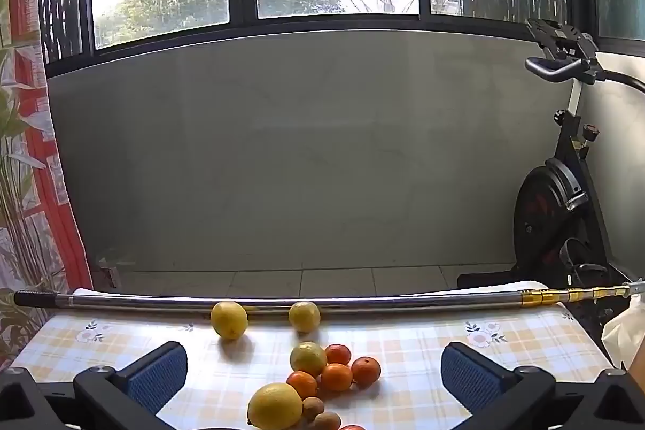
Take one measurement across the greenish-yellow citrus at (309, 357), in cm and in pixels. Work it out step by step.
Actual size ≈ 4.7 cm
Endpoints: (291, 352), (326, 363)
Size in the image = √((326 − 291)² + (363 − 352)²) = 37 px
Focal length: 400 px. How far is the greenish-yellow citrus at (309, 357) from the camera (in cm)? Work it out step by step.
Depth = focal length × actual size / size in the image = 400 × 4.7 / 37 = 50.8 cm
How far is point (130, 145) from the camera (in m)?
1.532
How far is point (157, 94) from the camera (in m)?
1.435
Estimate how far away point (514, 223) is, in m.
1.435
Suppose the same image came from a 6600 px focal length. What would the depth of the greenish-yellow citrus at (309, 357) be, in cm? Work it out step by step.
Depth = focal length × actual size / size in the image = 6600 × 4.7 / 37 = 838.4 cm
